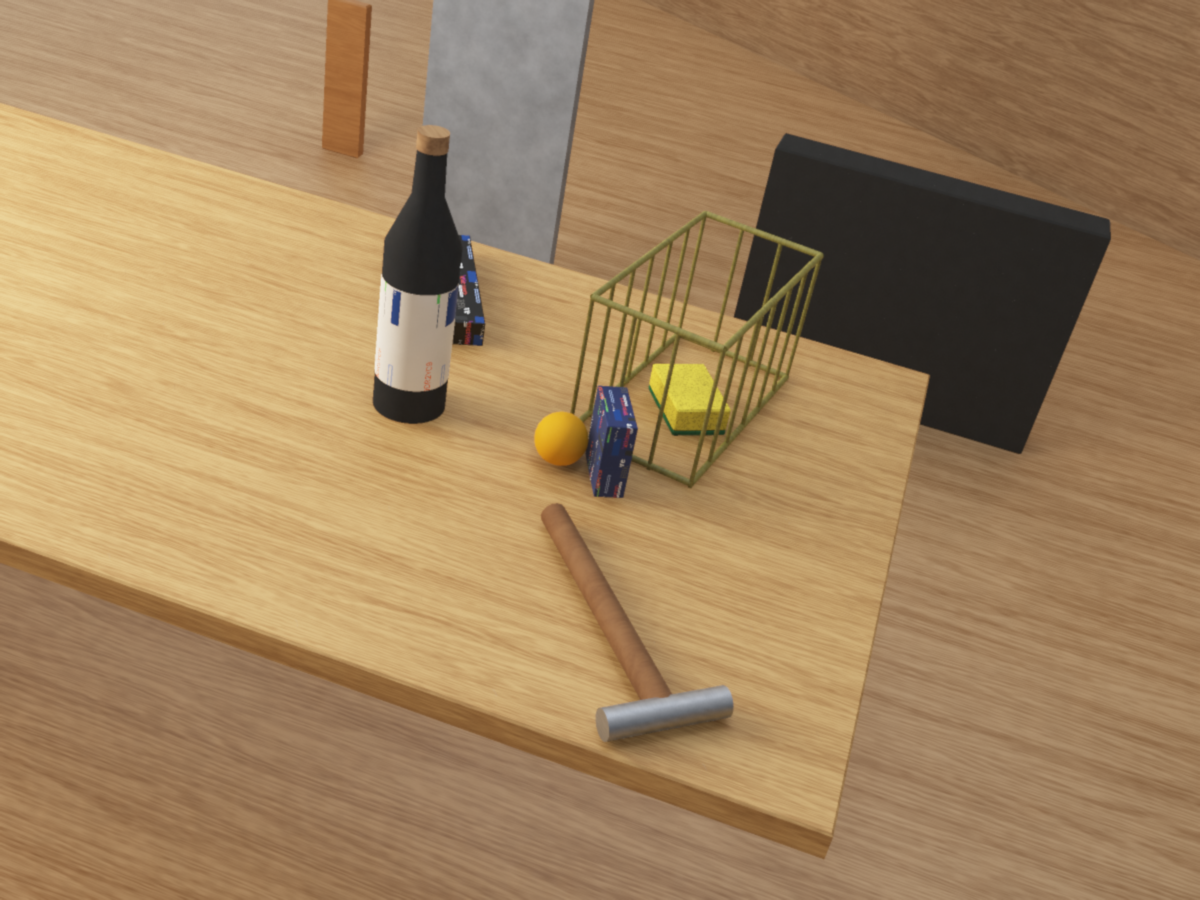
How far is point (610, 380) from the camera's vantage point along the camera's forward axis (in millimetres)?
1426

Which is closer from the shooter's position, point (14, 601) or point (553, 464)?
point (553, 464)

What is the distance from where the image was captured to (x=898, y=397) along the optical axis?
1547 millimetres

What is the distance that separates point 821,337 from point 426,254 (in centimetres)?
169.7

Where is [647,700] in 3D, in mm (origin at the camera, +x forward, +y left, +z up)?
(1032, -38, -199)

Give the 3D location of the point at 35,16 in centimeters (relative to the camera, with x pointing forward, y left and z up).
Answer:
(401.7, 174.1, 133.7)

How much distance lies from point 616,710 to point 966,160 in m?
3.68

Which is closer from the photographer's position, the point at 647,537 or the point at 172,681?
the point at 647,537

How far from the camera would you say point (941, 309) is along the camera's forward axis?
269.0 cm

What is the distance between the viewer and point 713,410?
1.39 meters

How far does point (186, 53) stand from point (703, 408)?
313.8 centimetres

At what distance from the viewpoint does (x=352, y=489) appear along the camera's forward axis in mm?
1234

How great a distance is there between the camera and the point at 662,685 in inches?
41.28

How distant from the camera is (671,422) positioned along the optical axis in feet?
4.59

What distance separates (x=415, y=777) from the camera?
1823 mm

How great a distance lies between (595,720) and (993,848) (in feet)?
3.55

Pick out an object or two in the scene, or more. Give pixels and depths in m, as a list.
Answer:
- bottle [418, 293]: 1.254 m
- box [611, 441]: 1.249 m

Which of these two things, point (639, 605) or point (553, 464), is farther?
point (553, 464)
